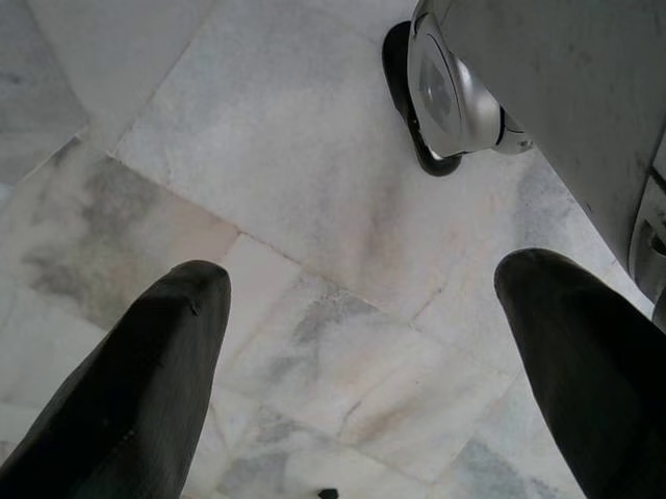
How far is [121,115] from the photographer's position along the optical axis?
59.7 cm

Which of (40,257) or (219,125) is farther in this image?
(40,257)

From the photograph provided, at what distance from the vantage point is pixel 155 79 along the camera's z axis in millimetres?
574

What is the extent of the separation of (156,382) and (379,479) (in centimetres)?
82.3

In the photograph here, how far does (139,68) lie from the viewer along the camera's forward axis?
1.873 feet

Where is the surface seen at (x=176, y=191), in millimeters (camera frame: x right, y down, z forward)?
(-241, -85, 626)

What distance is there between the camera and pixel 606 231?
0.428 feet

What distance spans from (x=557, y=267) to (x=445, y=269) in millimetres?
546

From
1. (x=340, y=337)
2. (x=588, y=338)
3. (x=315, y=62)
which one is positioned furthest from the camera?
(x=340, y=337)

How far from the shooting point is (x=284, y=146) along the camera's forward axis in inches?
23.13

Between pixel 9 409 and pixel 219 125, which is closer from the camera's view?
pixel 219 125

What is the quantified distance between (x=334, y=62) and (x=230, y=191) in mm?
231

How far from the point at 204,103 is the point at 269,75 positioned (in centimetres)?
9.9

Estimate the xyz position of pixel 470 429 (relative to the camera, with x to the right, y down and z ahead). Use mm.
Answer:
(223, 305, 708)

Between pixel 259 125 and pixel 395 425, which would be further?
pixel 395 425

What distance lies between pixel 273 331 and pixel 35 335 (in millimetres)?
453

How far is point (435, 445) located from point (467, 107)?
647 mm

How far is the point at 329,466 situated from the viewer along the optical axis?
2.538 feet

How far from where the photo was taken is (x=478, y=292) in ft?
2.056

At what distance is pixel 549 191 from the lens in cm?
57.0

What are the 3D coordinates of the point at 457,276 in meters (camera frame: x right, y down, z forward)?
(0.175, 0.040, 0.622)

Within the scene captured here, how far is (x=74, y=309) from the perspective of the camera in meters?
0.727

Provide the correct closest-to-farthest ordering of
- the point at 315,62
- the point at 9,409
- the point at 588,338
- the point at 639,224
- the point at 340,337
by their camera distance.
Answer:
1. the point at 588,338
2. the point at 639,224
3. the point at 315,62
4. the point at 340,337
5. the point at 9,409
